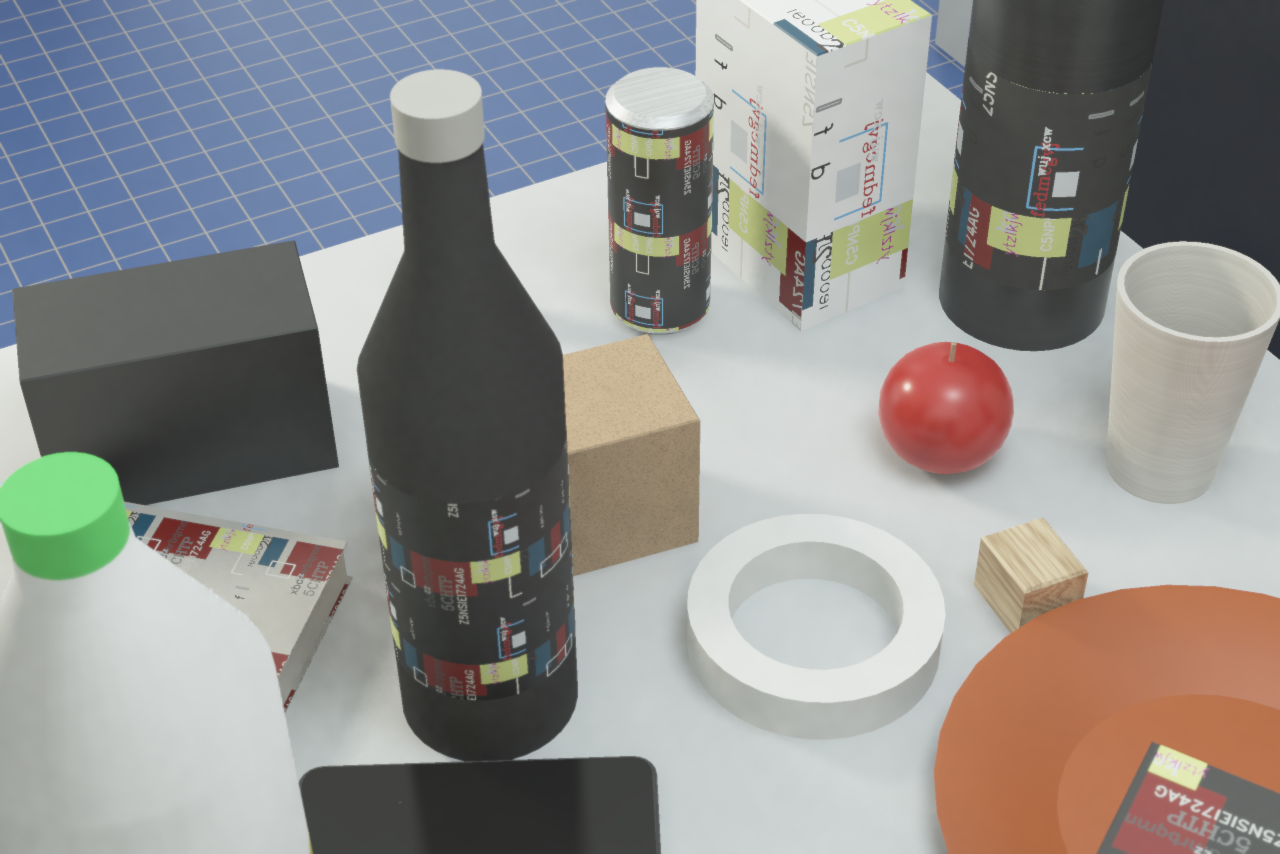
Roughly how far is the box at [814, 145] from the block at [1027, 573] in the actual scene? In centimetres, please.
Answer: distance from the box at [814, 145] to the block at [1027, 573] is roughly 23.9 cm
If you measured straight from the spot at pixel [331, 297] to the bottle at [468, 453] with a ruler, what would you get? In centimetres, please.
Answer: distance from the spot at pixel [331, 297] to the bottle at [468, 453] is roughly 37.6 cm
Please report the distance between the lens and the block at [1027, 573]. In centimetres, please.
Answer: The range from the camera to the block at [1027, 573] is 85.2 cm.
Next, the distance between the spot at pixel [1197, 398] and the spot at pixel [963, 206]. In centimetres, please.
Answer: Taking depth into account, the spot at pixel [1197, 398] and the spot at pixel [963, 206] are 17.1 cm apart.
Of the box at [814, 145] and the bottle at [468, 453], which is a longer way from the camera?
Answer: Between the box at [814, 145] and the bottle at [468, 453], the greater distance from the camera belongs to the box.
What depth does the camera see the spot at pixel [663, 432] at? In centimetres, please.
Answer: The range from the camera to the spot at pixel [663, 432] is 86.0 cm.
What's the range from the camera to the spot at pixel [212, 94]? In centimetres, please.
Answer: The z-distance from the camera to the spot at pixel [212, 94] is 267.7 cm.
